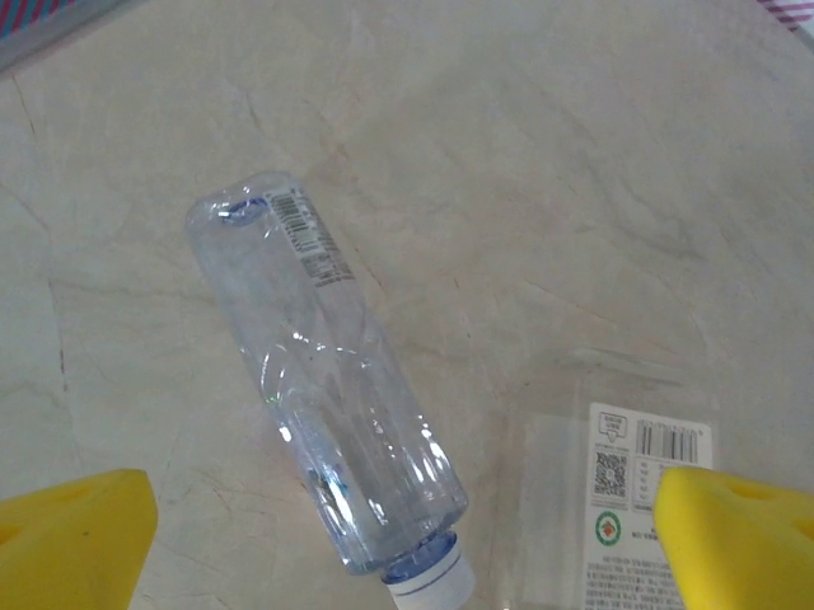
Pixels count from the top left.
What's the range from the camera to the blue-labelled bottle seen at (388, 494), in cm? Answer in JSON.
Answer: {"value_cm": 18.3}
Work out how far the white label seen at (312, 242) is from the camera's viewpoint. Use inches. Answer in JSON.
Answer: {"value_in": 7.5}
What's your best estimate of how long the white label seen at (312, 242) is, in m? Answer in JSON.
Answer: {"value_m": 0.041}
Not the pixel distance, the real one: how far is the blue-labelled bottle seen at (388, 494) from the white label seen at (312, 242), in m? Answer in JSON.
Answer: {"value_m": 0.099}
